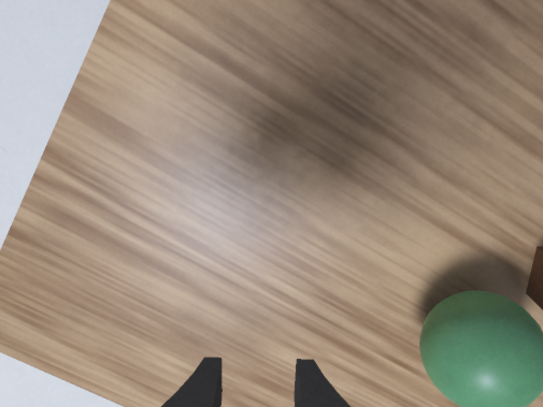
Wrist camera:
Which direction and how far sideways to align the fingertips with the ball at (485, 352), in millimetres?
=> 101 right
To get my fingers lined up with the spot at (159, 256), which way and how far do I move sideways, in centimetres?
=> 5.5 left
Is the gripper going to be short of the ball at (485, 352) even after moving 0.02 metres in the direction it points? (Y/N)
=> Y
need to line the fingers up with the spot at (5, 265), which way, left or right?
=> left
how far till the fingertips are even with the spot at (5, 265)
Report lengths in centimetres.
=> 9.3
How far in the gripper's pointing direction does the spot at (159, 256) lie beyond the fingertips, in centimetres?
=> 9.2
